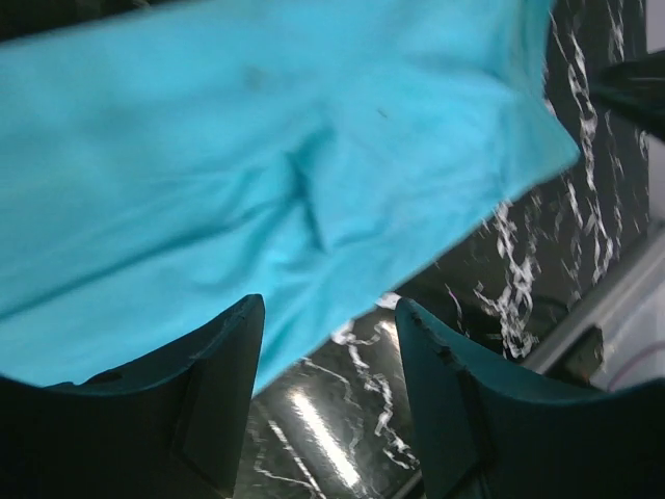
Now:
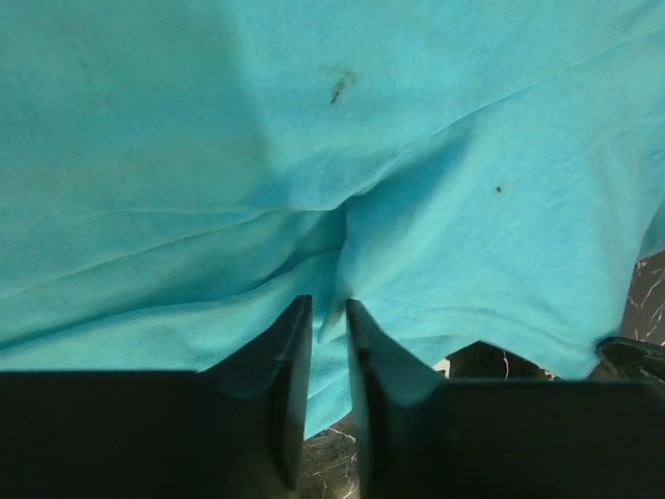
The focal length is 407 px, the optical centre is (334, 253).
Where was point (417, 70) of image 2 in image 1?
[297, 61]
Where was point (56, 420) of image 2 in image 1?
on the gripper
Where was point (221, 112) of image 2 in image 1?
[183, 104]
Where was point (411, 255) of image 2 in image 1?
[332, 186]
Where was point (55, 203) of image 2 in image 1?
[89, 174]
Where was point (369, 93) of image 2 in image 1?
[271, 79]
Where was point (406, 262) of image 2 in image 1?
[330, 192]
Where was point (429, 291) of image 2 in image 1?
[356, 216]
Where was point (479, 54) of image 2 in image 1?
[334, 46]
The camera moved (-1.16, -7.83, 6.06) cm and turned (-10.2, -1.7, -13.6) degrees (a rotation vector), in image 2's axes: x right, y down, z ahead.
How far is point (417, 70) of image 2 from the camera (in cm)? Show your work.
In image 1: (297, 61)
Lens distortion: small
With the camera's turn undone = (297, 61) rotated by (10.2, 1.7, 13.6) degrees = (366, -38)
Parallax in y = -38 - 70 = -108 px
Pixels from centre = -38 - 253 = -291 px
Depth = (focal length × move down - pixels from centre × move ahead) / parallax = (407 × (-7.83) - (-291) × 6.06) / (-108) = (-3186.81 - (-1763.46)) / (-108) = -1423.35 / (-108) = 13.2 cm
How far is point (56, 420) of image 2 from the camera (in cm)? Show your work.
In image 1: it moves with the camera, so can't triangulate
Estimated depth ≈ 3.1 cm
